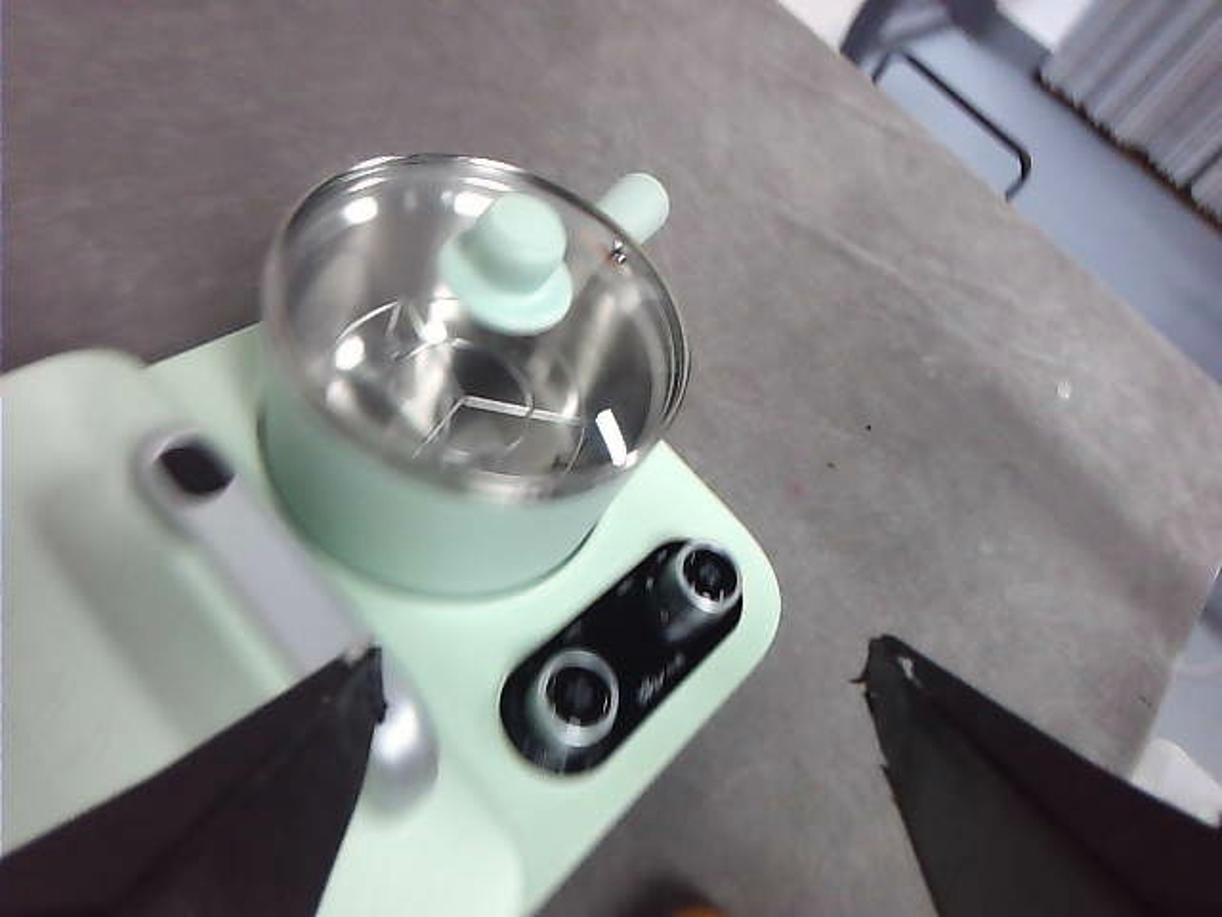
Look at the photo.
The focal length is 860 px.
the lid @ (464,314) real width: 6 in
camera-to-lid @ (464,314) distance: 12 in
